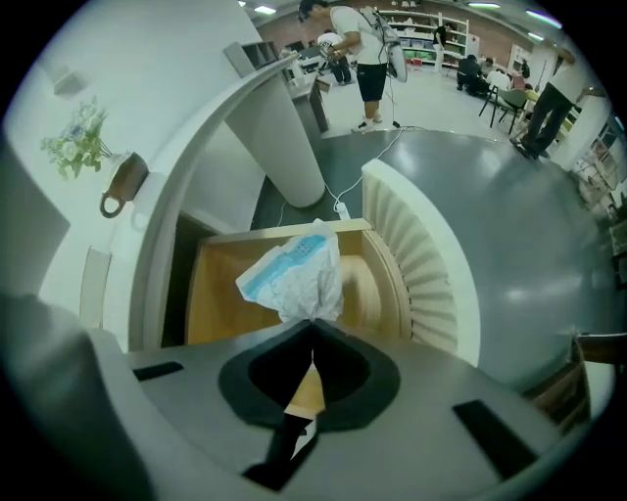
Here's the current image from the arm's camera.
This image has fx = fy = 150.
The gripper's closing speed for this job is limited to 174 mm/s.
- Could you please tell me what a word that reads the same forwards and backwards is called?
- It is called a palindrome.
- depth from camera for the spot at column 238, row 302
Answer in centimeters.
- 27.4 cm
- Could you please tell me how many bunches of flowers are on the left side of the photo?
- There is one bunch of flowers on the left side.
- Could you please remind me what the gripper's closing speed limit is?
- 174 mm/s.
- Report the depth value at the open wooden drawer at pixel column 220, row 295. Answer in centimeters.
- 25.8 cm
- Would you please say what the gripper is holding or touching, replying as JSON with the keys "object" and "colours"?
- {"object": "crinkled plastic-looking packet", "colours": ["white", "light blue"]}
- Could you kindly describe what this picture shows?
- A wide, round fisheye view shows a gripper with a white and blue packet above an open wooden drawer, with several people in a bright room in the background.
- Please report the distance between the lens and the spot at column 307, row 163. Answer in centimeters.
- 67.5 cm
